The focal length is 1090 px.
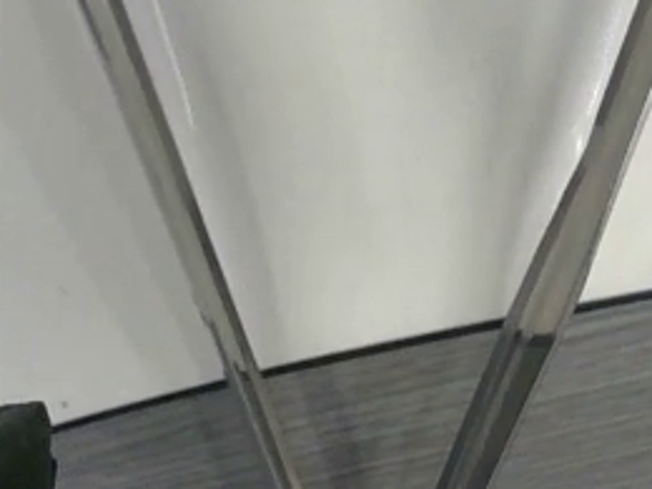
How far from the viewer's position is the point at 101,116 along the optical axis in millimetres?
207

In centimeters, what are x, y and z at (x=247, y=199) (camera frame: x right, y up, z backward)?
(-1.5, 0.9, -21.7)

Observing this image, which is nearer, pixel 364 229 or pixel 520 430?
pixel 364 229

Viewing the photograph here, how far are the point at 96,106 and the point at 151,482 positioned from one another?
0.341ft

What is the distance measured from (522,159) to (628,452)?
9.1 centimetres

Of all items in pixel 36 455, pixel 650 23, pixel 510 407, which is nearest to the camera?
pixel 36 455

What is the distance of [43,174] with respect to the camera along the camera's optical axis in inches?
8.30

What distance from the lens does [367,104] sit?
20.9 cm

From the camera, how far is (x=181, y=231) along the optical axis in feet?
0.71

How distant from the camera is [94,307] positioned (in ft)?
0.72

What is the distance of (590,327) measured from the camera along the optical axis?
0.25 metres

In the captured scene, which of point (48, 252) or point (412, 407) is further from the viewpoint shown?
point (412, 407)

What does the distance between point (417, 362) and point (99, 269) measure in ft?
0.25

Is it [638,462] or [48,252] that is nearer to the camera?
[48,252]

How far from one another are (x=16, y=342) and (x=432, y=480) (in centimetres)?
10.6

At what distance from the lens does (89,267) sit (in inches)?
8.58

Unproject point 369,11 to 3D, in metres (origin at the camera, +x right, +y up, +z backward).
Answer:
(0.008, 0.043, -0.202)

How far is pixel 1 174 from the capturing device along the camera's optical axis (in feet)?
0.69

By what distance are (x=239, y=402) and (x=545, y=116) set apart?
0.10m

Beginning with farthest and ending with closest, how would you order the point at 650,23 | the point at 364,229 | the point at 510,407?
the point at 510,407
the point at 364,229
the point at 650,23

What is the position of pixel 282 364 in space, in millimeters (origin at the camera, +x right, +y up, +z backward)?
(-9, -26, -232)

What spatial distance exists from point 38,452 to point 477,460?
13.8cm

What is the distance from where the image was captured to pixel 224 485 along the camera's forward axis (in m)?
0.27
